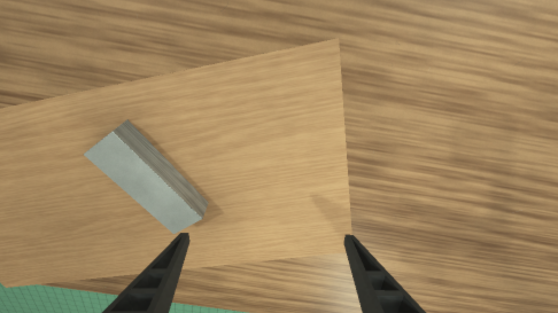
whats the distance gripper tips -> the block at x=148, y=178
Report lengths in centimeters. Round it. Spell it out.
thirteen centimetres
Does the point at x=195, y=187 lie left or right of the jaws?
left
Give the two-axis move, ignoring depth, that centers the gripper on the point at x=311, y=33. Report lengths in centimeters. Round it. Spell it out.
right by three centimetres; up by eight centimetres
For a straight-on approach to the point at x=522, y=268, what lateral and vertical repositioning does the gripper need first? Report lengths in centimeters. Round it. Spell it out.
right by twenty-six centimetres; down by fourteen centimetres
